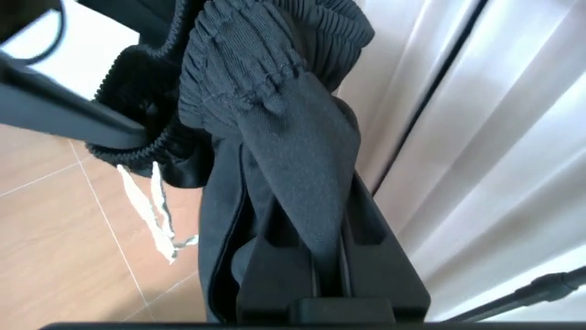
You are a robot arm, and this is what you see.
which nearer the surface at (460, 275) vs the surface at (560, 55):
The surface at (560, 55)
the surface at (110, 258) range from camera:
113 cm
the surface at (526, 135) camera distance:
51 cm
lens-to-surface at (187, 298) distance:
109 cm
camera depth of the surface at (443, 134):
64 cm
point-to-point distance the surface at (560, 55)–the surface at (70, 200):
160 cm
